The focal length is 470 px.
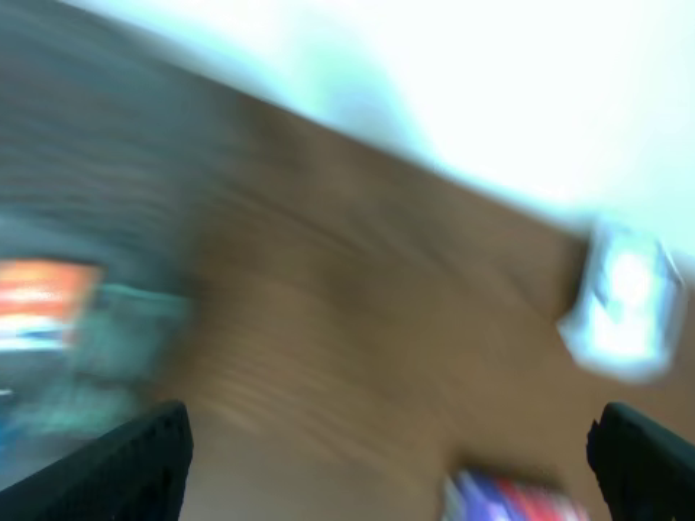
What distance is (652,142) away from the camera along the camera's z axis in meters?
0.43

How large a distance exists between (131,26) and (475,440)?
1.929ft

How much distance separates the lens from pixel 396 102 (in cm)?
49.7

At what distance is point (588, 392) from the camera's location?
490 mm

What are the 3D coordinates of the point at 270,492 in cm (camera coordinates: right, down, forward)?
(-6.6, 20.2, 41.3)

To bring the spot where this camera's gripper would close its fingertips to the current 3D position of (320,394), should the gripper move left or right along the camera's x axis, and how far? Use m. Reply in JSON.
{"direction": "left", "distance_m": 0.032}

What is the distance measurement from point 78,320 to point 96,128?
219mm

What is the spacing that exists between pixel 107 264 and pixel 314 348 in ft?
0.69

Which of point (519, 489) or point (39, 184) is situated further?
point (39, 184)

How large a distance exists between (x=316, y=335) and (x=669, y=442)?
0.41 metres

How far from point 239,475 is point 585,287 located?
0.41 meters

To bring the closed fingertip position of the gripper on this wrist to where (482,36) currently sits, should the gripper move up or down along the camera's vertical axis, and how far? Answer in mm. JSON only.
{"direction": "up", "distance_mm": 229}

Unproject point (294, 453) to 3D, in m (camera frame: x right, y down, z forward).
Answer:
(-0.047, 0.174, 0.428)

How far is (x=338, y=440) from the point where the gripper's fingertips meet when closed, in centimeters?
36.8

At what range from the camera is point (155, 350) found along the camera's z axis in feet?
1.43

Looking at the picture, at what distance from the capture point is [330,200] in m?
0.54

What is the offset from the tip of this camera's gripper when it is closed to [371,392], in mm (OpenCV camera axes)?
(16, 95, 364)

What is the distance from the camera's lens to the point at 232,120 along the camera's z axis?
557 millimetres

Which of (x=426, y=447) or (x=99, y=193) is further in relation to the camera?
(x=99, y=193)

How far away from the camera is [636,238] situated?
48.4 centimetres

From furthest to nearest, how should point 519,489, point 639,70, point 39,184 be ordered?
point 39,184 → point 519,489 → point 639,70

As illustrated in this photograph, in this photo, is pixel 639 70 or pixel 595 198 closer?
pixel 639 70

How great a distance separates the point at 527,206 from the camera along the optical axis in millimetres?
574

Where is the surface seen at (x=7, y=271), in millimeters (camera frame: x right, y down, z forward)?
(-297, 10, 439)

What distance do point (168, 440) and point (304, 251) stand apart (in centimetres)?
42.0

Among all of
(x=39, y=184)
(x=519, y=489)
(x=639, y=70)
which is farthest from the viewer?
(x=39, y=184)

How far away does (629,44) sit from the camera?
1.180 ft
